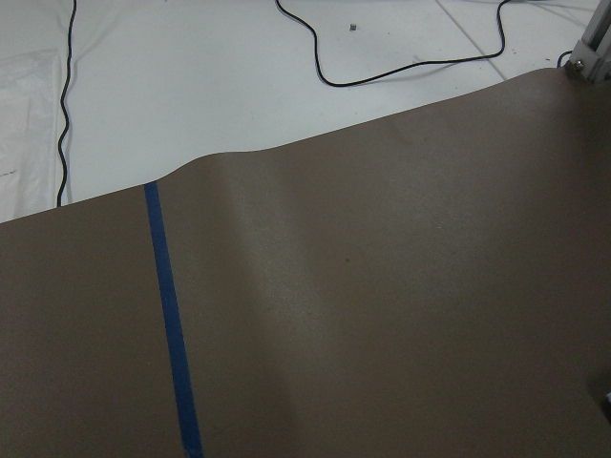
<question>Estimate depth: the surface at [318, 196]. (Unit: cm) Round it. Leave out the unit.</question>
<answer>33</answer>
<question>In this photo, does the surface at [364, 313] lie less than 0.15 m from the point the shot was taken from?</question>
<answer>No</answer>
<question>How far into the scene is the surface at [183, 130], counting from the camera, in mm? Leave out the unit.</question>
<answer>524</answer>
